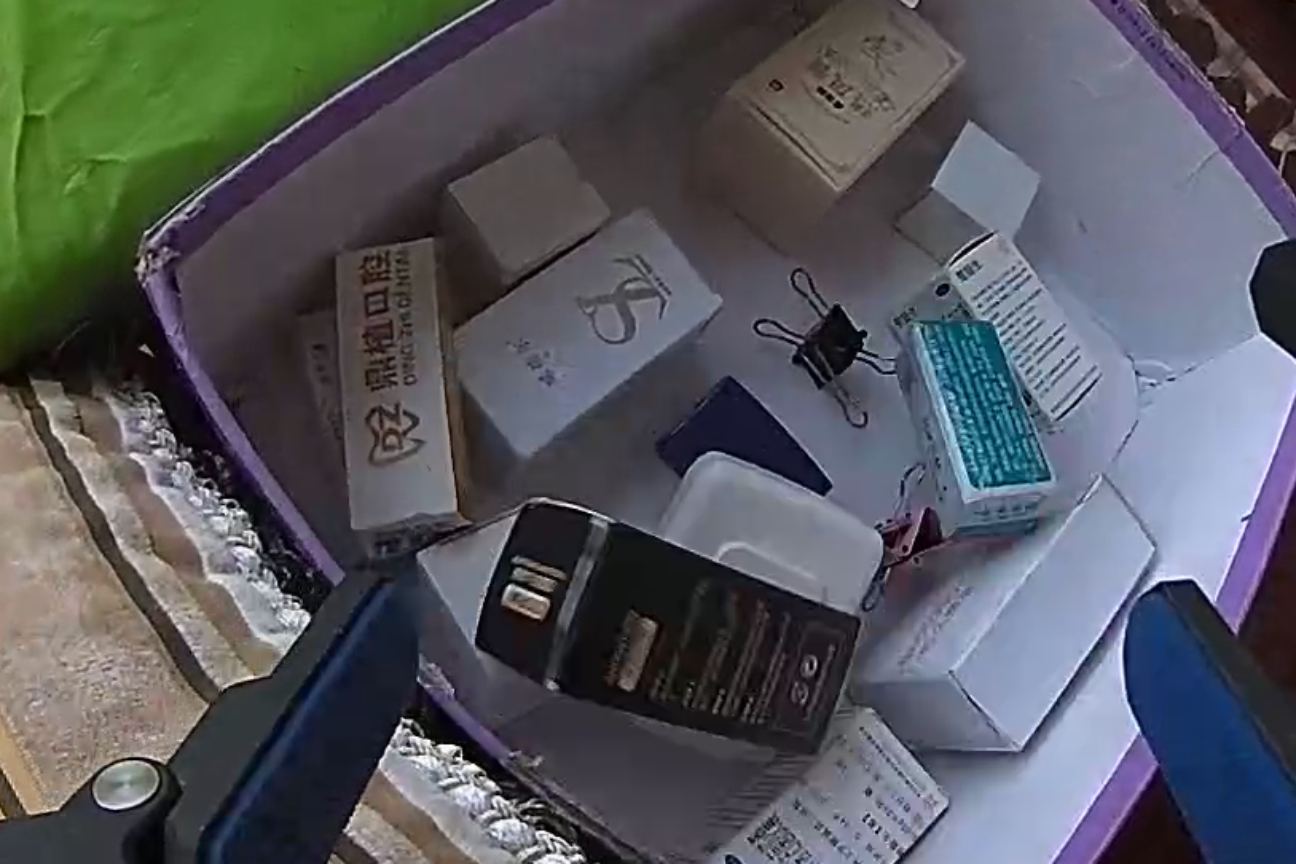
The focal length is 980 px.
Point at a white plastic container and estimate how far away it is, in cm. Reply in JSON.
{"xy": [775, 509], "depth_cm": 27.3}
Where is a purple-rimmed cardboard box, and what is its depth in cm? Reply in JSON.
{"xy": [1220, 518], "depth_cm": 28.3}
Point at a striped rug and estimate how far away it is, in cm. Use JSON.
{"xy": [32, 676], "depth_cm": 10.0}
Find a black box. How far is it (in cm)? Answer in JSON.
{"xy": [670, 628], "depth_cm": 20.6}
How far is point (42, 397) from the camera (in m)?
0.157
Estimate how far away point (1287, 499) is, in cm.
26.2
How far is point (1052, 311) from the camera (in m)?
0.350
